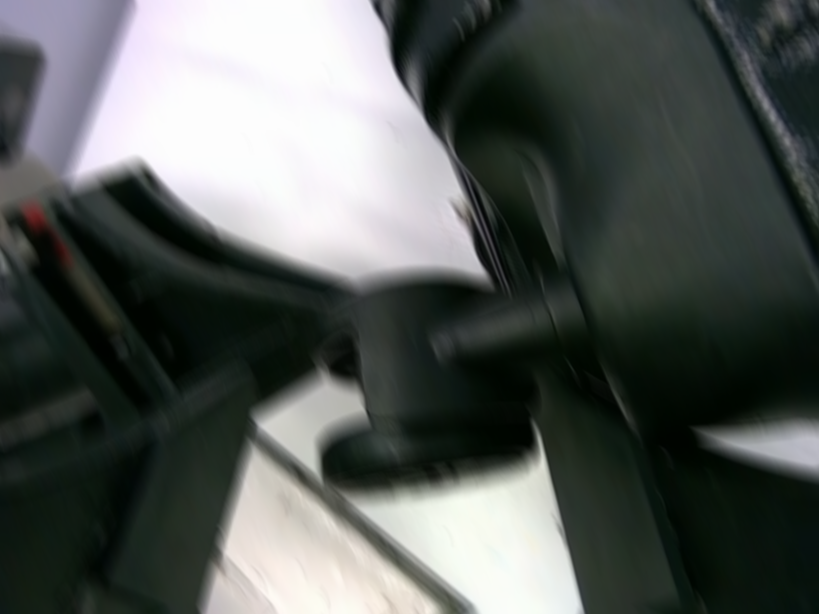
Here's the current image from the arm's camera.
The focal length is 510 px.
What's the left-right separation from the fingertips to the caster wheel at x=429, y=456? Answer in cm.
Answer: 0.9 right
